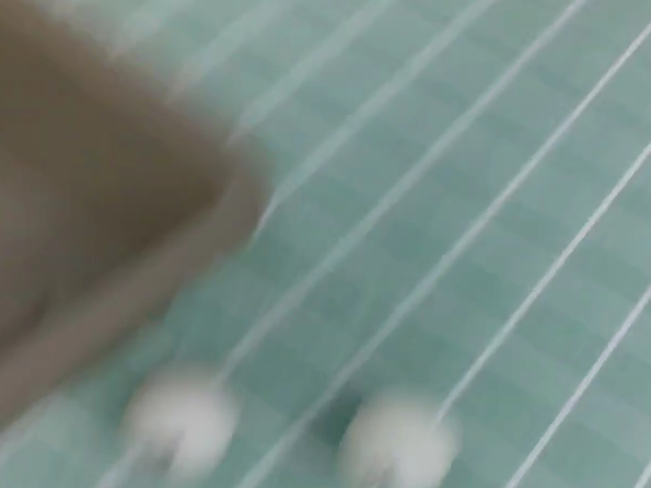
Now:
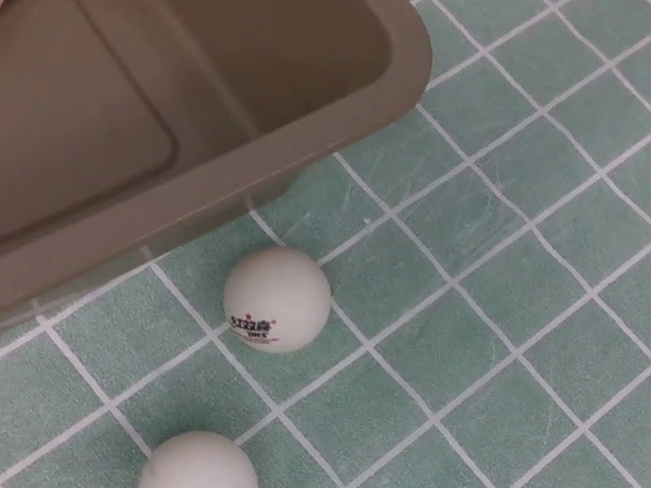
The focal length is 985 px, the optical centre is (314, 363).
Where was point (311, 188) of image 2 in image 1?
[197, 293]
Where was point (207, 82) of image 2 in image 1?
[71, 210]
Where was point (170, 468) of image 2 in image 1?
out of view
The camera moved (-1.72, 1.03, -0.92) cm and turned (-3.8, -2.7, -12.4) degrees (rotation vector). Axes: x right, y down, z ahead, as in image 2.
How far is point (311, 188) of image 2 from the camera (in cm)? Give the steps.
Same point in image 1: (197, 293)
Lens distortion: small
Without the rotation = (197, 293) rotated by (3.8, 2.7, 12.4) degrees = (268, 209)
Parallax in x = 268 - 311 = -43 px
Pixels from centre = 268 - 314 = -46 px
Depth = (focal length * move right - pixels from centre * move ahead) / parallax = (985 * (-1.72) - (-46) * (-0.92)) / (-43) = (-1694.2 - 42.32) / (-43) = -1736.52 / (-43) = 40.4 cm
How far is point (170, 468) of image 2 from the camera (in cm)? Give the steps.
Same point in image 1: out of view, so can't triangulate
Estimated depth: about 31.3 cm
